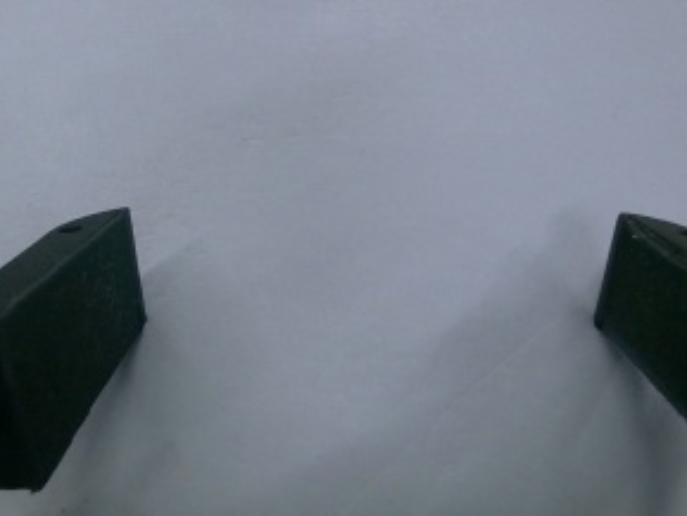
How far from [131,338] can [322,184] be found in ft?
0.17

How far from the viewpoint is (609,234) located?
4.44 inches

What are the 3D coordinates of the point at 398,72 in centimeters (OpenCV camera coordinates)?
(1.4, -4.7, 13.0)

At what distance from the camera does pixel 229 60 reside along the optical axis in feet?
0.42

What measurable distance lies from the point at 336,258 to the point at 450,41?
2.74 inches

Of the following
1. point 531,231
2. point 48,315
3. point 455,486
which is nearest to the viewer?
point 48,315

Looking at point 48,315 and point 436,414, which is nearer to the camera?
point 48,315

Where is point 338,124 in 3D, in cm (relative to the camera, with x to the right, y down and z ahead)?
(-0.1, -3.2, 12.2)

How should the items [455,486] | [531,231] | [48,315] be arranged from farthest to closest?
[531,231], [455,486], [48,315]

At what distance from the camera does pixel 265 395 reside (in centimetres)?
9.5

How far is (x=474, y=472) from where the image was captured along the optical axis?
9.1 centimetres

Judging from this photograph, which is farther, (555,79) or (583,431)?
(555,79)

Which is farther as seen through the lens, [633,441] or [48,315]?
[633,441]

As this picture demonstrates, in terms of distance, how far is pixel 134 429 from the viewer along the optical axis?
0.09m

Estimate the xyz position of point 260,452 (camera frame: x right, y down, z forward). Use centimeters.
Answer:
(-1.5, 3.4, 9.1)

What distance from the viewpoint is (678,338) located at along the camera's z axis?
0.07m

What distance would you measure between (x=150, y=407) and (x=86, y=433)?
12 millimetres

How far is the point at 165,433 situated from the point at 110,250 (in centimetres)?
3.5

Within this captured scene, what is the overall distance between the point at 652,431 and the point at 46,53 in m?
0.16

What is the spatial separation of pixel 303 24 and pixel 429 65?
35mm

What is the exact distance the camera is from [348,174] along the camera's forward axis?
0.381 feet

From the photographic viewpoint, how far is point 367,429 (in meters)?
0.09

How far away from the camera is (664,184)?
11.9 centimetres
